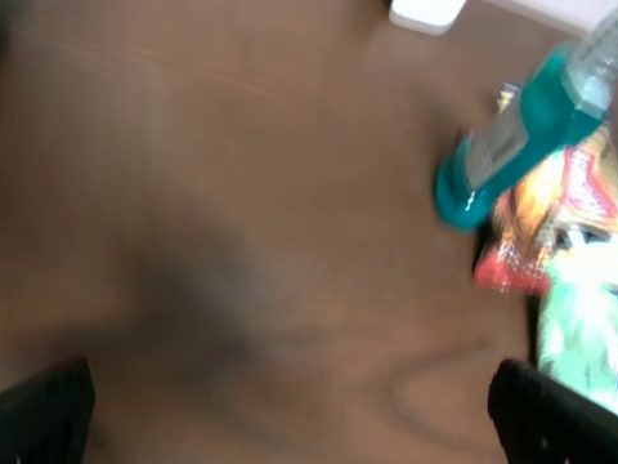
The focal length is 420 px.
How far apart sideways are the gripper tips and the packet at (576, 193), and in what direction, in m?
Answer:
right 0.257 metres
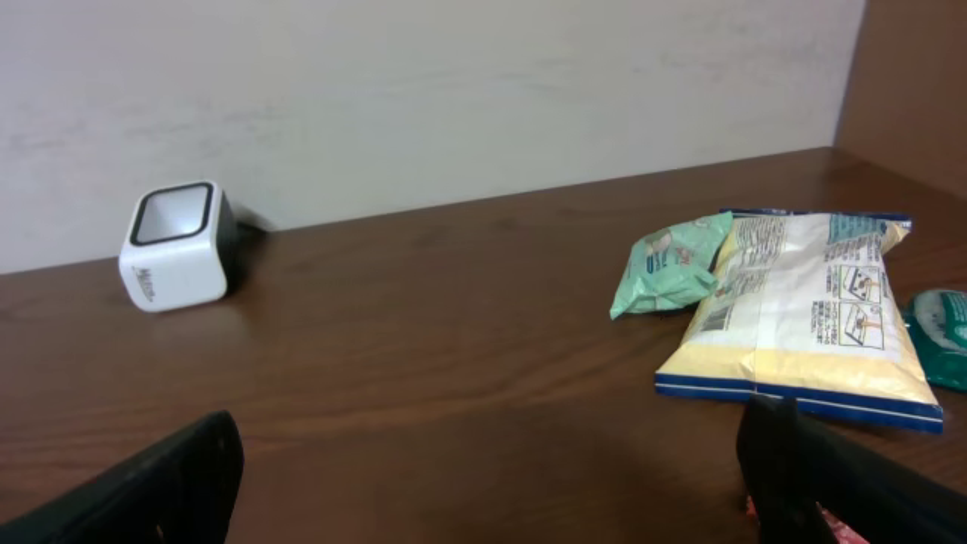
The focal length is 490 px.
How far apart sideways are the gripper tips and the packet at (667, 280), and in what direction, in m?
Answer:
right 0.140 metres
